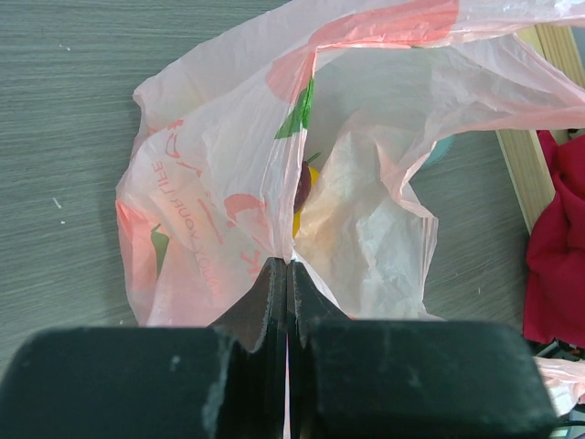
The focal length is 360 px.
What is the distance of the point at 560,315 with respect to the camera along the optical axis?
22.17 inches

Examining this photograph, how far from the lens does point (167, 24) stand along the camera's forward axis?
1.208ft

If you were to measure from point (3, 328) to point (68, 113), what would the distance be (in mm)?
187

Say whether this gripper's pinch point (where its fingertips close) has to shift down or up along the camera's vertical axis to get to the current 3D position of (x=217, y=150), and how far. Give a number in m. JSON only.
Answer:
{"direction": "up", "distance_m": 0.055}

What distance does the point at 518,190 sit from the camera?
1.998ft

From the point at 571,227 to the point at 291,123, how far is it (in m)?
0.594

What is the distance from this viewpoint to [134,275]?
0.274 m

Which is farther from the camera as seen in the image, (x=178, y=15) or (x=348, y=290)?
(x=178, y=15)

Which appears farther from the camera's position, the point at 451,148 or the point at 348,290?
the point at 451,148

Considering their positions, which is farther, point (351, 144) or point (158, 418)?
point (351, 144)

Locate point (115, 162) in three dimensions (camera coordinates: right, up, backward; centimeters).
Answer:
(-16.5, 5.5, -33.2)

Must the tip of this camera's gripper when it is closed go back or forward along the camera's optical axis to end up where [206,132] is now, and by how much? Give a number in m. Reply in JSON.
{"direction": "forward", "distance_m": 0.047}

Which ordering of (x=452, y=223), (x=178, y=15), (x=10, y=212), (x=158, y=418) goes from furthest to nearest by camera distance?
(x=452, y=223), (x=178, y=15), (x=10, y=212), (x=158, y=418)

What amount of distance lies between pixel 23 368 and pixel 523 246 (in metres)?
0.709

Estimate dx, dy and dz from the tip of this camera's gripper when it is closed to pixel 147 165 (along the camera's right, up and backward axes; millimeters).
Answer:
(-96, 57, -94)

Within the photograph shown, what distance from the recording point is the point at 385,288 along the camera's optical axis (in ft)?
1.027

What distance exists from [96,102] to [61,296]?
0.579 ft

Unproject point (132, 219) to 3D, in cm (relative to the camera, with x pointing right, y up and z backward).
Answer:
(-11.7, 0.2, -26.1)

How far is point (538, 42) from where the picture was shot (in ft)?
2.271

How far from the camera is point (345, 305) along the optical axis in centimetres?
31.8

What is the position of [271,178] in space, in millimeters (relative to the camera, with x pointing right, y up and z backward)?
(-8, 17, -140)

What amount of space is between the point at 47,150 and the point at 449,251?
50.0cm

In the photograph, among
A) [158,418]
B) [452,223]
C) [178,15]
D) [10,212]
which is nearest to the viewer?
[158,418]

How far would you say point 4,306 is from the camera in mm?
283

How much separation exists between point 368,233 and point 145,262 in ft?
0.619

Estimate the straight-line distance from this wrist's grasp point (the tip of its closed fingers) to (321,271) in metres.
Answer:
0.199

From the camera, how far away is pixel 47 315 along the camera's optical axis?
11.61 inches
